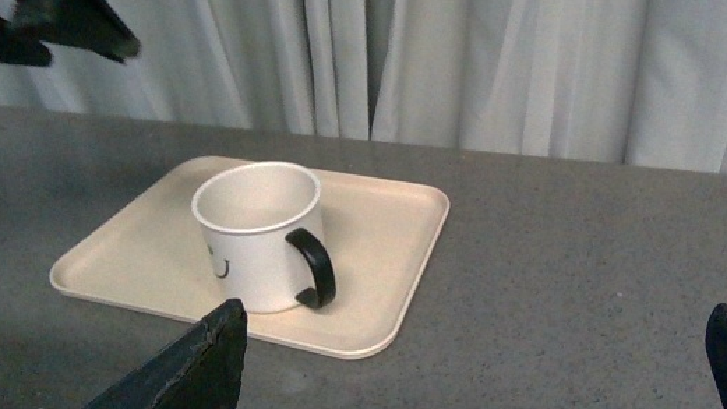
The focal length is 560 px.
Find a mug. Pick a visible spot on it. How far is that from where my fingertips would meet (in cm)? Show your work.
Where the fingertips would meet: at (475, 318), depth ≈ 10.0 cm
Mug: at (258, 215), depth ≈ 48.5 cm
Ahead = object depth - fingertip depth = 48.5 - 10.0 = 38.5 cm
Right of the fingertips ≈ -15.9 cm
Down from the fingertips ≈ -0.3 cm
Distance = √(ahead² + right² + down²) = √(38.5² + (-15.9)² + (-0.3)²) = 41.7 cm
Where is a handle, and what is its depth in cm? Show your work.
Location: (314, 298)
Edges: (305, 229), (318, 308)
Span in the image = √((318 - 305)² + (308 - 229)²) = 80 px
True span ≈ 6.2 cm
Depth = focal length · true span / span in the image = 560 · 6.2 / 80 = 43.4 cm
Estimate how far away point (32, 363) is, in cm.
40.1
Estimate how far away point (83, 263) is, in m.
0.50
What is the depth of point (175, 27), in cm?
69.2
